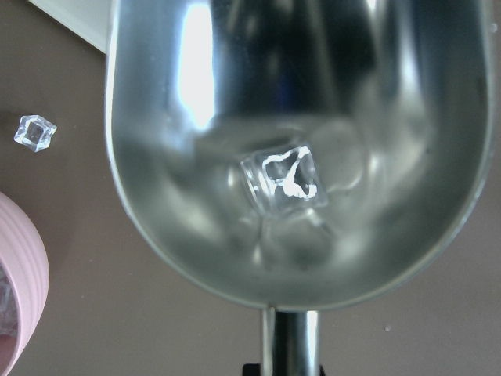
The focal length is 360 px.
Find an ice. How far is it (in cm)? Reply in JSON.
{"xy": [35, 131], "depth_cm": 32.7}
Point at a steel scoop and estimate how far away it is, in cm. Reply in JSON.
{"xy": [327, 180], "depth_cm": 15.7}
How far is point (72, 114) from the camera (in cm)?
32.1
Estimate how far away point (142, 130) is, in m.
0.16
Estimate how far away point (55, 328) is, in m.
0.38
